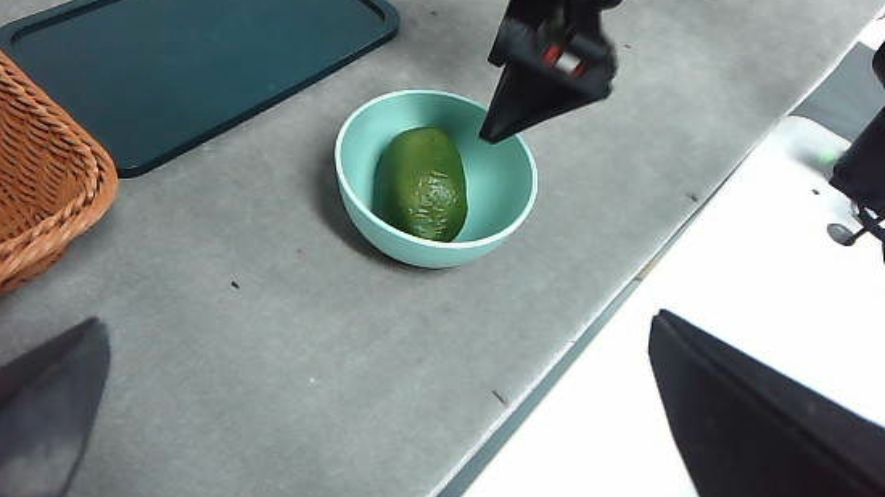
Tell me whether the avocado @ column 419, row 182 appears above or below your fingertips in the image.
The avocado @ column 419, row 182 appears above the fingertips in the image.
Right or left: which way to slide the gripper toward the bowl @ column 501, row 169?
From what I can see, right.
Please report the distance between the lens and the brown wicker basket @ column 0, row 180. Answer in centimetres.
Around 42.8 cm.
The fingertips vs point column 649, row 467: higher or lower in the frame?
The fingertips are higher in the frame.
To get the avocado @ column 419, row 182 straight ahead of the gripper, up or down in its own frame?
To aim directly at the avocado @ column 419, row 182, the end effector must shift, in its own frame, down.
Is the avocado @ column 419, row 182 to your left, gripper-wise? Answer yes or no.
No
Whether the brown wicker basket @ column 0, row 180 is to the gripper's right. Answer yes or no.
No
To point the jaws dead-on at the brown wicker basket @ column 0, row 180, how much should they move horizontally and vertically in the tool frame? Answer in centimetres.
The gripper should go 22.3 cm left and 9.1 cm down.
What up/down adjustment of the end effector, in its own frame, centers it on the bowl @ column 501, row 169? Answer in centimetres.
In the end effector's frame, the vertical correction needed to align with the bowl @ column 501, row 169 is 9.8 cm down.
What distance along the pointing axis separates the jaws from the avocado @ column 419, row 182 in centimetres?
29.6 cm in the pointing direction.
